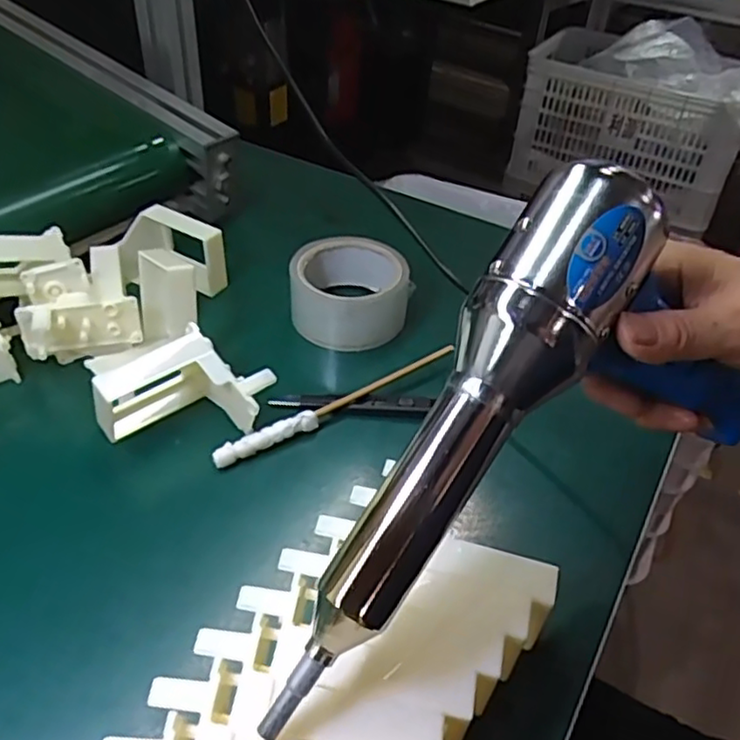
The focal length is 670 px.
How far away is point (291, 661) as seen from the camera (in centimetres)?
28.0

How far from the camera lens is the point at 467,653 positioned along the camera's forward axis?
0.294 metres

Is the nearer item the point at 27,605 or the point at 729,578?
the point at 27,605

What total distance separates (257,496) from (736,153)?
1.557 m

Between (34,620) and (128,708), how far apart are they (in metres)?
0.077

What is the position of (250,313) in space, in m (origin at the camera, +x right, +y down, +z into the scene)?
(-0.101, -0.047, 0.560)

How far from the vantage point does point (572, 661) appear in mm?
349

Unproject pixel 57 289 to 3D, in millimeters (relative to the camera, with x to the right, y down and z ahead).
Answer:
(-219, -57, 468)

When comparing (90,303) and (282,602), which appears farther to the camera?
(90,303)

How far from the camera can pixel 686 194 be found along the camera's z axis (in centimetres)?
168.3

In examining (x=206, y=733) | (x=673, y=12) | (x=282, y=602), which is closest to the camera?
(x=206, y=733)

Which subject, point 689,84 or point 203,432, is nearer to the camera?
point 203,432

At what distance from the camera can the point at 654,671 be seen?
124.6cm

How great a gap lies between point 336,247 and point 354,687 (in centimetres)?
36.5

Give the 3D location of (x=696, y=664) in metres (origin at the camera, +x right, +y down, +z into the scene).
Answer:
(0.610, 0.550, 1.247)

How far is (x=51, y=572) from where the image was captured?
0.374 meters

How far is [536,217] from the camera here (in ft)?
0.863

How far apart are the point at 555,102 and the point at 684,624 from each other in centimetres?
125.7

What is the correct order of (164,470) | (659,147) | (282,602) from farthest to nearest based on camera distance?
(659,147) > (164,470) > (282,602)

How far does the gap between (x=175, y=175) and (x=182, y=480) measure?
1.096ft

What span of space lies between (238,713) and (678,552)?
1.273 metres

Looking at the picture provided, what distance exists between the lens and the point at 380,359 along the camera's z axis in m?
0.532

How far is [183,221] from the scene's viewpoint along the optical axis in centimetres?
55.7
